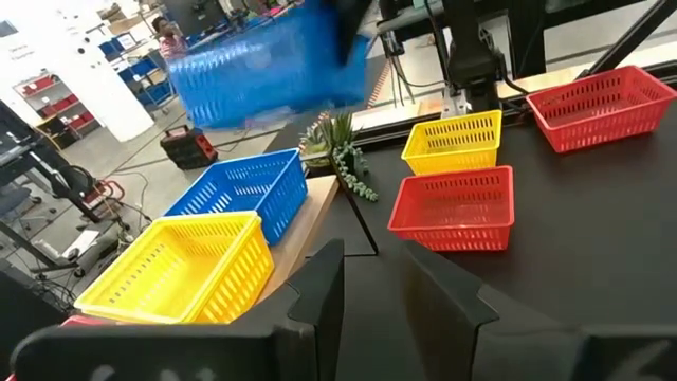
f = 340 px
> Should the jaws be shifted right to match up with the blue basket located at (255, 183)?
No.
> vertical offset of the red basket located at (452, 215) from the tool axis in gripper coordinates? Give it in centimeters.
15cm down.
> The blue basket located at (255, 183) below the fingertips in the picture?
No.
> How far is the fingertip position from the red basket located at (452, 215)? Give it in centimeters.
42cm.
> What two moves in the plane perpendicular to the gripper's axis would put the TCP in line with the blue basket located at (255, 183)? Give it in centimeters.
12cm left; 8cm down.
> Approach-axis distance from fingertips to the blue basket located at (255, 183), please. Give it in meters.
0.33m.
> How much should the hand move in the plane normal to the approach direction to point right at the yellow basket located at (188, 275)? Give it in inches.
7in left; 6in down.
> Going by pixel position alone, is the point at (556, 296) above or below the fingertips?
Below.
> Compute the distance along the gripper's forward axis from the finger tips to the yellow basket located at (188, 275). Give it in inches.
9in.
